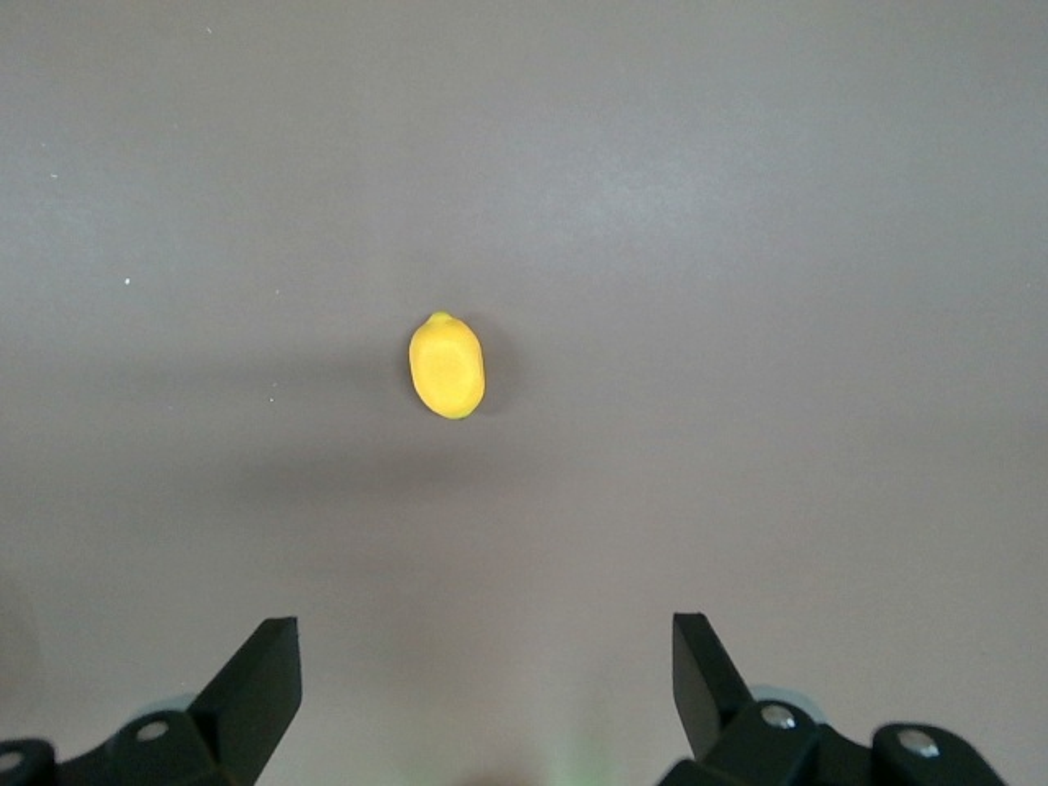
What's the biggest dimension of the lemon (millimetres)? Digits only.

86

I'm wondering whether the lemon is less wide than 30 millimetres. Reply YES or NO.

NO

